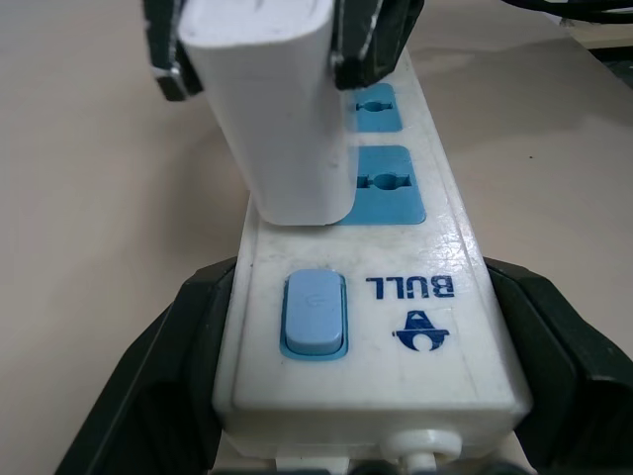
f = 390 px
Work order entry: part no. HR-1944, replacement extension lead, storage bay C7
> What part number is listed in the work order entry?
The part number listed is HR-1944.
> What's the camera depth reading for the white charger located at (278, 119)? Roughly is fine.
Its depth is about 62 mm.
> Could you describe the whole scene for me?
A white power strip with blue sockets, a blue rocker switch and an upside-down BULL logo is held between black clamp-like pieces on a pale surface. Above it, dark gripper jaws hold a white plug-in adapter at the sockets. Some black cable is visible in the top right corner.
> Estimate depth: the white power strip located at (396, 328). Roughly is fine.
It's 76 mm away.
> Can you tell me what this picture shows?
A white plug-in adapter is held by dark gripper jaws over a white power strip with blue sockets on a pale surface.
